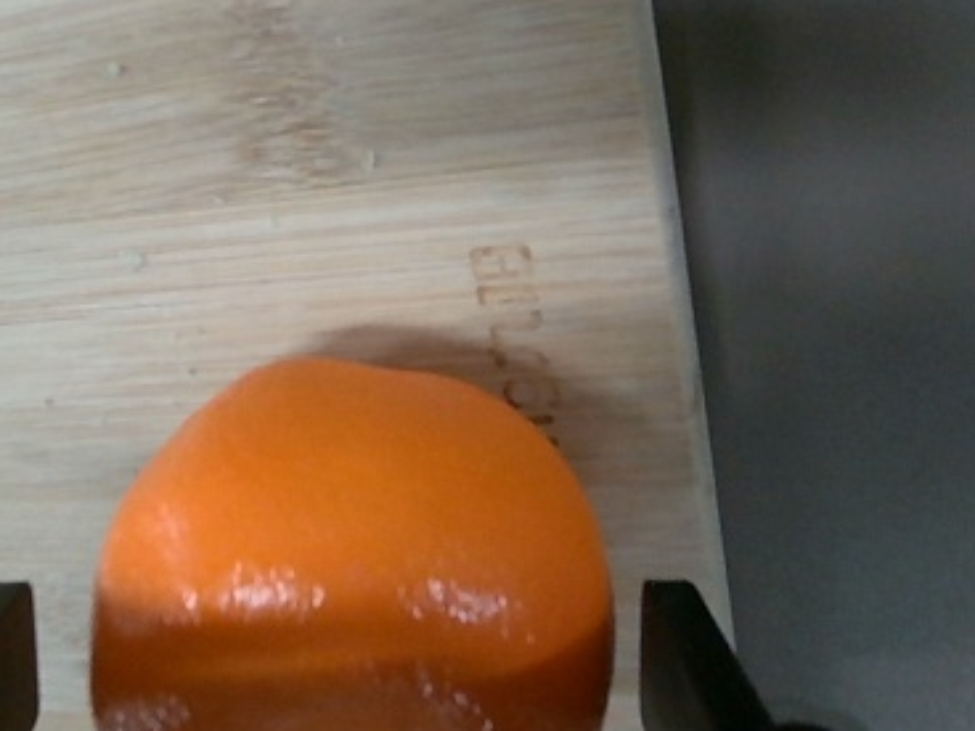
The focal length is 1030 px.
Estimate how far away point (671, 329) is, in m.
0.157
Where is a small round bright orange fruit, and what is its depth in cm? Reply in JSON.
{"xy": [353, 639], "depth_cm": 12.0}
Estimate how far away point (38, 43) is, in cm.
17.0
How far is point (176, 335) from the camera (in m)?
0.182
